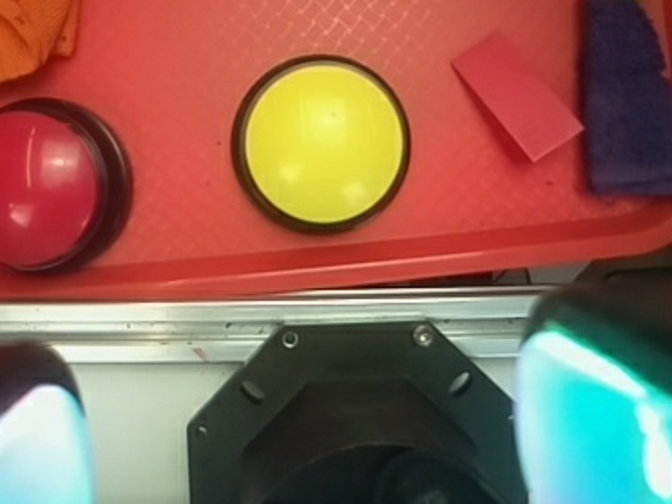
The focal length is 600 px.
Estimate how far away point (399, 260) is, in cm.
29.6
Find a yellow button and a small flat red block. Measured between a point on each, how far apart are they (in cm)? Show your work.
Yellow button: pixel (319, 140), depth: about 27.1 cm
Small flat red block: pixel (518, 93), depth: about 29.3 cm
Difference across the image: about 10.2 cm
Depth difference = 29.3 - 27.1 = 2.2 cm
Distance = sqrt(difference across the image^2 + depth difference^2) = sqrt(10.2^2 + 2.2^2) = 10.4 cm
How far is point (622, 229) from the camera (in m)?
0.30
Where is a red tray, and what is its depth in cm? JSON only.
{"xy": [211, 17], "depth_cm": 30.9}
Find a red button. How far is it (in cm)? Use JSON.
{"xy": [29, 189], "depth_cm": 27.6}
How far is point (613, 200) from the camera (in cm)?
30.7
